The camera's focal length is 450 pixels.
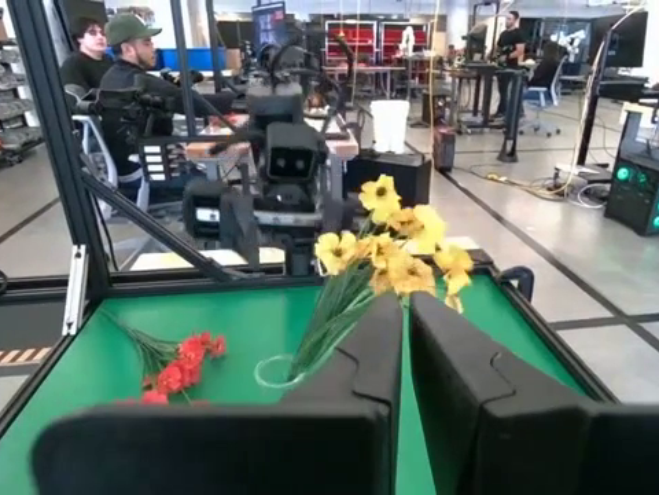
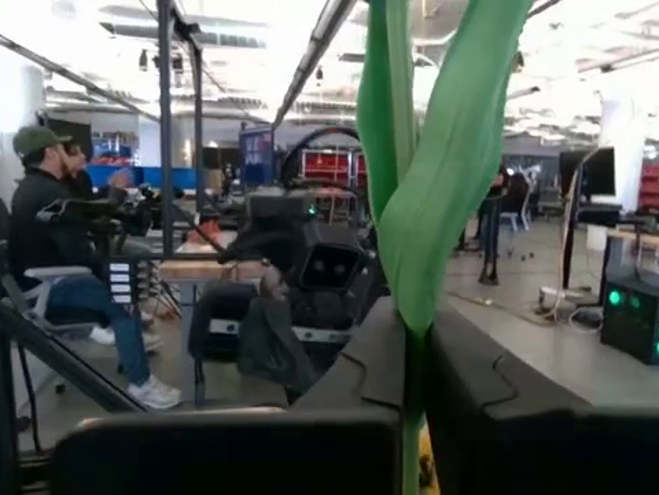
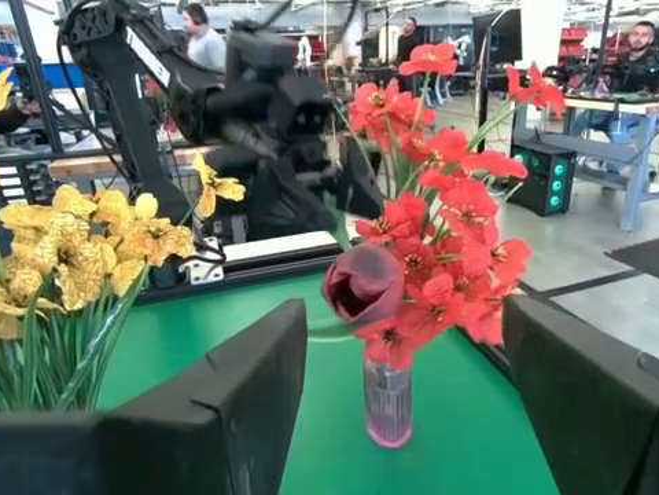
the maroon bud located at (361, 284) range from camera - 0.2 m
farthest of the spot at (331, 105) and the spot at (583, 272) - the spot at (583, 272)
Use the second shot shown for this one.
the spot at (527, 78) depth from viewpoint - 4.5 m
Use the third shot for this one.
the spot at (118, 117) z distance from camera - 0.6 m
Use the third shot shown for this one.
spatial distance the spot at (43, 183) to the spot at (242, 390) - 2.1 m
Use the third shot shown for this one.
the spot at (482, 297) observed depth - 0.2 m
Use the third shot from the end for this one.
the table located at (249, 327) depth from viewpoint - 0.7 m
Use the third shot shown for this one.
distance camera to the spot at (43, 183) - 1.8 m
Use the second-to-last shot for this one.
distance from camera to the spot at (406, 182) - 0.1 m
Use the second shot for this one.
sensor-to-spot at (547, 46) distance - 4.3 m
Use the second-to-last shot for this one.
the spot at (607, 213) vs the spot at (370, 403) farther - the spot at (607, 213)
